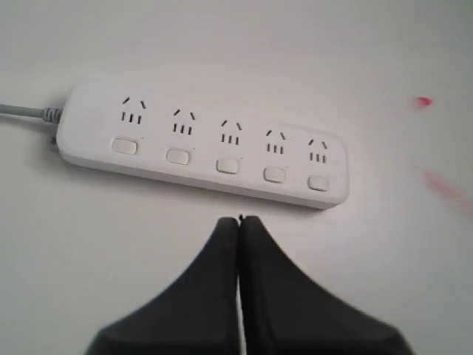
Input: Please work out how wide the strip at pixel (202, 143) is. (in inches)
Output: 2.7 inches, roughly.
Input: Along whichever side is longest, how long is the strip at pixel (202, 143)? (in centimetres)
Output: around 23.8 centimetres
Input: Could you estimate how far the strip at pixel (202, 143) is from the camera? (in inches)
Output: About 11.6 inches from the camera.
